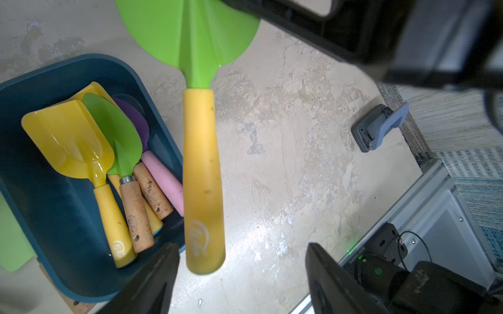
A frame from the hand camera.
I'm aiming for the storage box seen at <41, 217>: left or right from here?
Left.

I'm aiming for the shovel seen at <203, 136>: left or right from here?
Left.

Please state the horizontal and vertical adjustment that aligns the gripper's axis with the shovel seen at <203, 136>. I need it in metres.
Left 0.022m, up 0.052m.

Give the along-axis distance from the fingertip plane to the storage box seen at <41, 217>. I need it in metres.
0.079m.

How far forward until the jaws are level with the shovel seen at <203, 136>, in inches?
1.1in.

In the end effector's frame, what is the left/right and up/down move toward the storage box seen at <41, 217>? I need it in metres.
Left 0.221m, down 0.059m.

